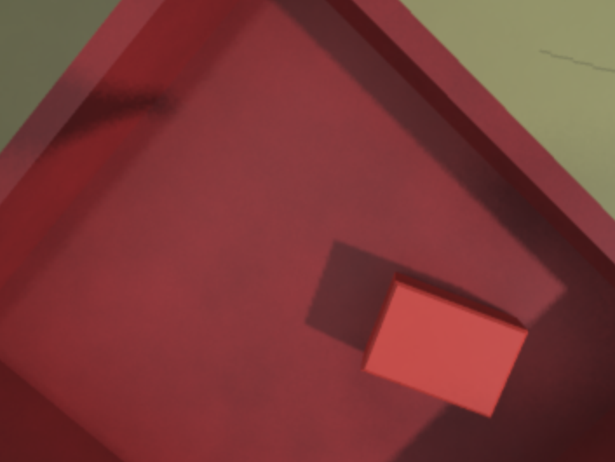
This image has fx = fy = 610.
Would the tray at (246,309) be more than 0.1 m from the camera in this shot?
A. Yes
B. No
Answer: A. Yes
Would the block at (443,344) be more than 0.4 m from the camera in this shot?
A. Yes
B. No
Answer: B. No
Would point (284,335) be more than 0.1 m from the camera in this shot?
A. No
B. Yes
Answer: B. Yes
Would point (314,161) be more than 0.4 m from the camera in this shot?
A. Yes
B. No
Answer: B. No
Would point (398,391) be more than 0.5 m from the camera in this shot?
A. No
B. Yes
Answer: A. No
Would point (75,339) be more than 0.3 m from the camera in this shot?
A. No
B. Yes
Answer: A. No
